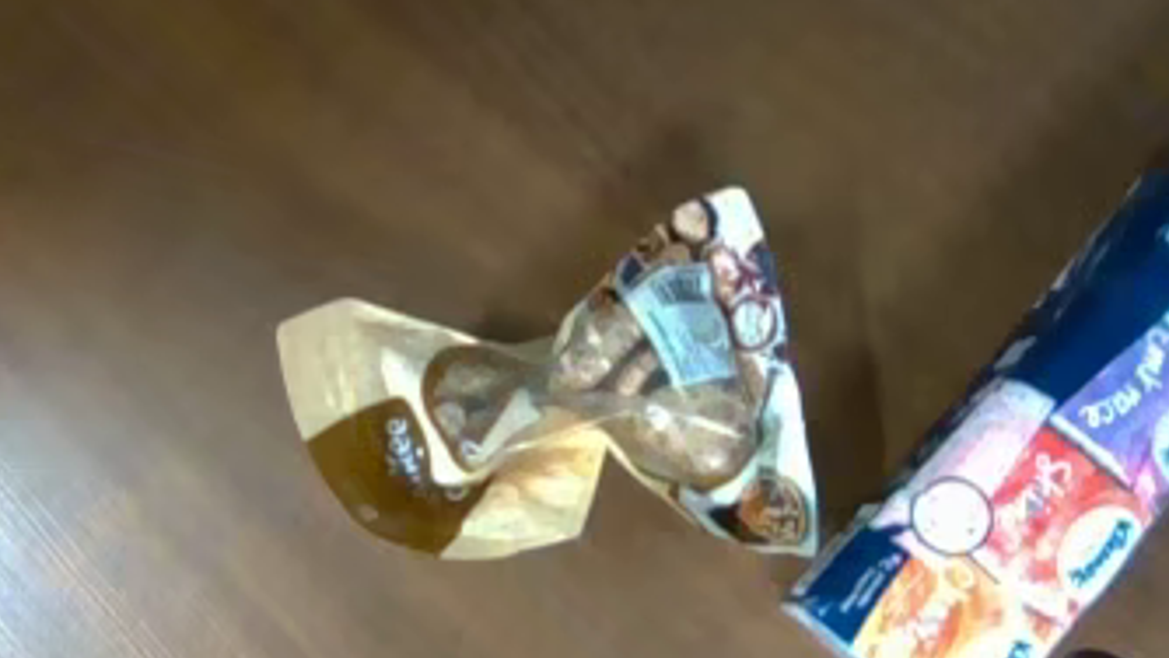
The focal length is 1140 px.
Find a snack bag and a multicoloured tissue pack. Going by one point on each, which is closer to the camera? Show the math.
Snack bag: pixel (467, 428), depth ≈ 44.3 cm
Multicoloured tissue pack: pixel (946, 589), depth ≈ 39.7 cm
Comparison: 39.7 < 44.3
Closer to the camera: multicoloured tissue pack
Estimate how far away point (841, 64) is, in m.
0.503
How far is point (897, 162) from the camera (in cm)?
49.1
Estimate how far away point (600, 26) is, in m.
0.522
